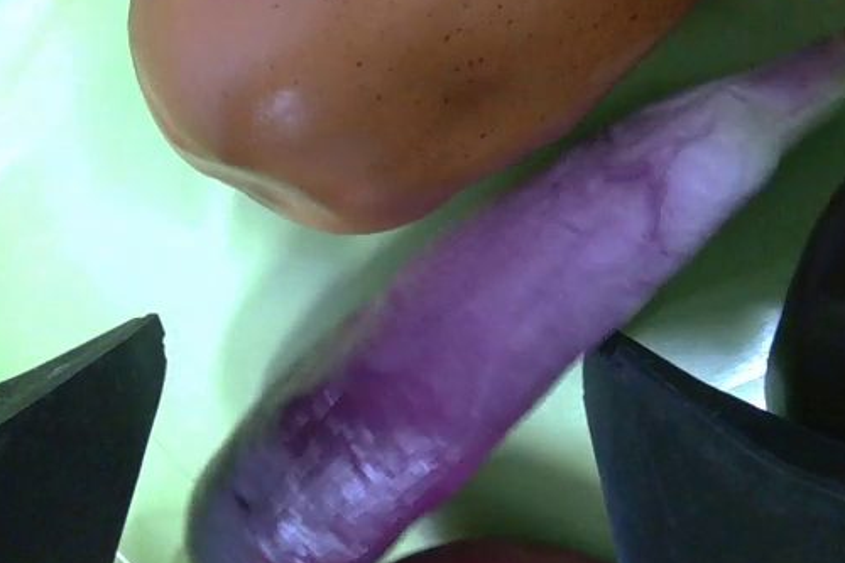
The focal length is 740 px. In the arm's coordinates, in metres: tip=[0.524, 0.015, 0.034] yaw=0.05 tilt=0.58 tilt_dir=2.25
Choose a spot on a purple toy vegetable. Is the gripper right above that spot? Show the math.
Purple toy vegetable: at (365, 440)
Spot straight below the gripper: (368, 335)
Error right in the picture ≈ 0.011 m
Error up in the picture ≈ -0.004 m
Picture right, in the arm's axes = (cos(yaw), sin(yaw)) = (cos(0.05), sin(0.05)) = (0.999, 0.050)
Picture up, in the arm's axes = (-sin(yaw), cos(yaw)) = (-0.050, 0.999)
Move = error right × picture right + error up × picture up = 0.011 × (0.999, 0.050) + (-0.004) × (-0.050, 0.999) = (0.011, -0.003) m
New position = tip + move = (0.524, 0.015) + (0.011, -0.003) = (0.535, 0.012) m
Length of the move = √(0.011² + (-0.003)²) = 0.011 m
Lined up (within 0.02 m)? 0.011 < 0.02, so yes
